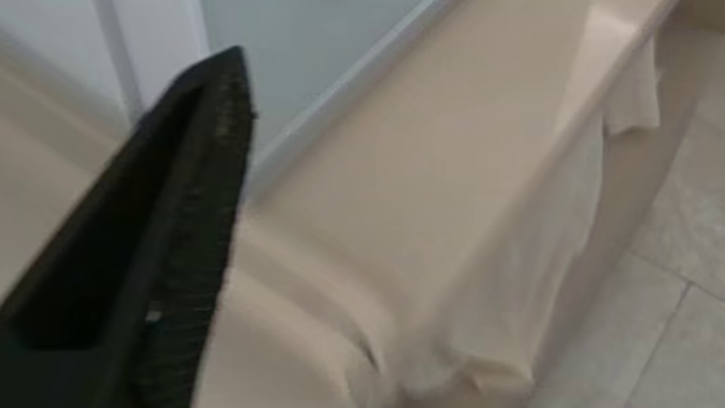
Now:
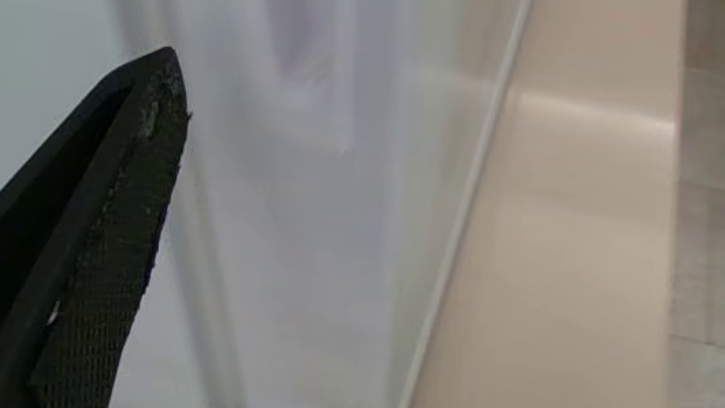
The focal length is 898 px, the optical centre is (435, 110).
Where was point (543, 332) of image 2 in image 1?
[435, 143]
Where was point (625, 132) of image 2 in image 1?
[595, 18]
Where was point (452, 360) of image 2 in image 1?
[350, 140]
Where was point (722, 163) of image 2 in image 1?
out of view
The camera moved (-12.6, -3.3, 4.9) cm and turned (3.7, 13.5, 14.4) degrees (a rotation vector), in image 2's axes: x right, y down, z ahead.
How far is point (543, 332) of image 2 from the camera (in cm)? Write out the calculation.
Match in image 1: (435, 143)
Lens distortion: small
With the camera's turn undone = (435, 143) rotated by (-3.7, -13.5, -14.4) degrees = (237, 229)
Shift in x = 237 − 543 = -306 px
Pixels from centre = 237 − 435 = -198 px
Depth = (focal length × move right − pixels from centre × move ahead) ÷ shift = (898 × (-12.6) − (-198) × 4.9) ÷ (-306) = (-11314.8 − (-970.2)) ÷ (-306) = -10344.6 ÷ (-306) = 33.8 cm
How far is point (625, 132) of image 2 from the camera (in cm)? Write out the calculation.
Match in image 1: (595, 18)
Lens distortion: small
With the camera's turn undone = (595, 18) rotated by (-3.7, -13.5, -14.4) degrees = (363, 67)
Shift in x = 363 − 625 = -262 px
Pixels from centre = 363 − 435 = -72 px
Depth = (focal length × move right − pixels from centre × move ahead) ÷ shift = (898 × (-12.6) − (-72) × 4.9) ÷ (-262) = (-11314.8 − (-352.8)) ÷ (-262) = -10962 ÷ (-262) = 41.8 cm
